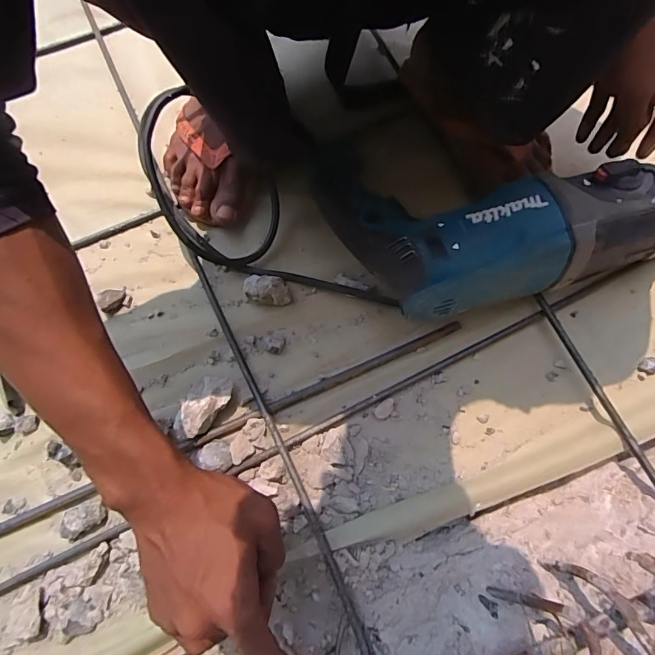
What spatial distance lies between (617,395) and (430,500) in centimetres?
19.3

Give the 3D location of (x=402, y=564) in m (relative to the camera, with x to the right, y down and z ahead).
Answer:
(0.058, 0.184, 0.335)

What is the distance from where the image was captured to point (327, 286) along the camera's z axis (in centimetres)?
42.5

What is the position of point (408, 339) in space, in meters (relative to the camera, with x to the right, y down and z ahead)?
(0.076, 0.012, 0.403)

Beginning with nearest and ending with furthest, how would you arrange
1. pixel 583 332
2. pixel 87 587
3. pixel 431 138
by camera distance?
pixel 87 587, pixel 583 332, pixel 431 138

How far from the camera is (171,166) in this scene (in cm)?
44.1

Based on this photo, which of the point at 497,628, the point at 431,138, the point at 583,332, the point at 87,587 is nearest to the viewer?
the point at 497,628

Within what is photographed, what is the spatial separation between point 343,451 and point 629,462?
0.245 m

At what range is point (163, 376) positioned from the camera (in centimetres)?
39.3

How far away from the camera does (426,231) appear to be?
340 mm

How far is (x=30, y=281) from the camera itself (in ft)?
0.738

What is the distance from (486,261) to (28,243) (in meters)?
0.295

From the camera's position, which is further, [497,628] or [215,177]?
[215,177]

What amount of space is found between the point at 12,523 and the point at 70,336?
213 mm

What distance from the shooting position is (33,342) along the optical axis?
231 millimetres

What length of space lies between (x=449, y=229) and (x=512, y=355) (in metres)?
0.140

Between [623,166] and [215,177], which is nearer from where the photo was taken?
[623,166]

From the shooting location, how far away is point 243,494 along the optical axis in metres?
0.264

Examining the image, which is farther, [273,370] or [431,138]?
[431,138]

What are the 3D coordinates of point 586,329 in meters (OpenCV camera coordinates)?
(0.242, 0.002, 0.403)

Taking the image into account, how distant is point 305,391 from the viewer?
1.260 ft

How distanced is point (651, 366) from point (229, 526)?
1.248 ft

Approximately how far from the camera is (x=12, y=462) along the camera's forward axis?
36.1cm
